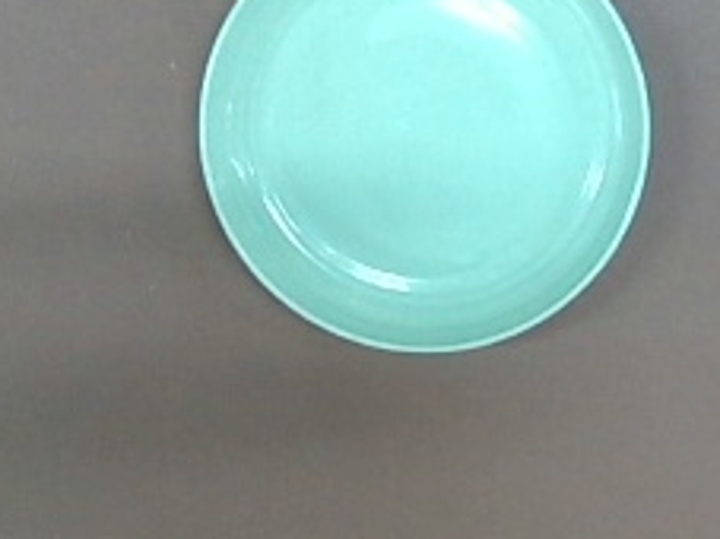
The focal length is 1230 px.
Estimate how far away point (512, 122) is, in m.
0.558
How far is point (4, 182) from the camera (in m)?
0.573
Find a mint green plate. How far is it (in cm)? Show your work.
Position in the image: (423, 90)
Edges: (201, 128), (648, 128)
Apparent size = 648 - 201 = 447 px
Actual size ≈ 19.7 cm
Depth = focal length * actual size / apparent size = 1230 * 19.7 / 447 = 54.2 cm
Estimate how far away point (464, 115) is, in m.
0.559
